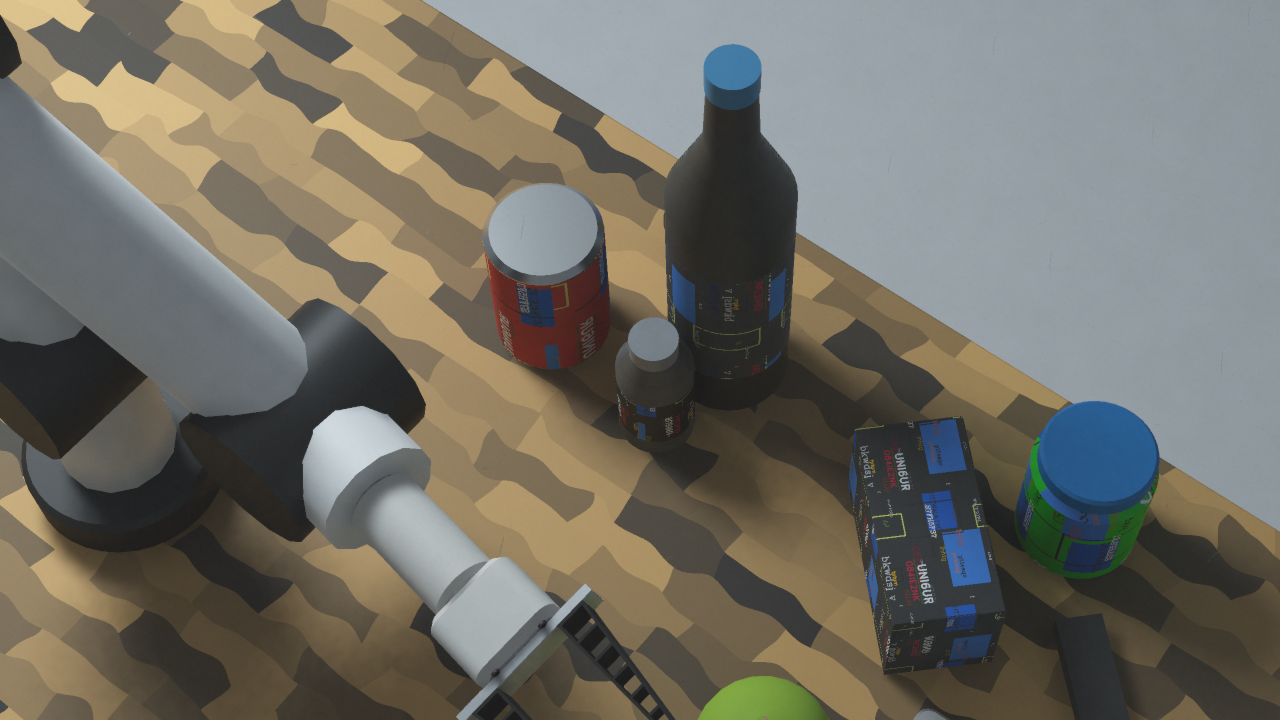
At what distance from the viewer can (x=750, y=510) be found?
130.4 centimetres

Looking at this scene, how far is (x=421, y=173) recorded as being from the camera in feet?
4.718

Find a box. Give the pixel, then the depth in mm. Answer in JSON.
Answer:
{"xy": [925, 545], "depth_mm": 1207}

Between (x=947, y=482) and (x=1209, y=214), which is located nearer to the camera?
(x=947, y=482)

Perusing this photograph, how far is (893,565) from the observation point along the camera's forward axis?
3.942ft

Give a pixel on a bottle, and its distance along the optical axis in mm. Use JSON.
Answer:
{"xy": [731, 241], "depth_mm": 1175}

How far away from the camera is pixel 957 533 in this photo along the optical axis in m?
1.210

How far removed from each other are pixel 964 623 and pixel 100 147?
680 millimetres

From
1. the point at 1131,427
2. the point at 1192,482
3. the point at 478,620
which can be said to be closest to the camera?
the point at 478,620

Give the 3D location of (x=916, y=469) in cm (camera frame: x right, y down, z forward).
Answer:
(16.1, 6.4, 123.2)

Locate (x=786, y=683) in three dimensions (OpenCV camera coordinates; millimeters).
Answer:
(82, 180, 1182)

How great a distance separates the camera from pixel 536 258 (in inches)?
49.99

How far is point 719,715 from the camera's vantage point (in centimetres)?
116.8

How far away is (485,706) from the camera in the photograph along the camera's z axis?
1.077 meters

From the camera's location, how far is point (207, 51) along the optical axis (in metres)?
1.496

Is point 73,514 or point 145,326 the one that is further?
point 73,514

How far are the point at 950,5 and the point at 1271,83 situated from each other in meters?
0.366

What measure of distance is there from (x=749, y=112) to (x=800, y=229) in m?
1.162

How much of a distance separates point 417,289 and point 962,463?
1.261 ft
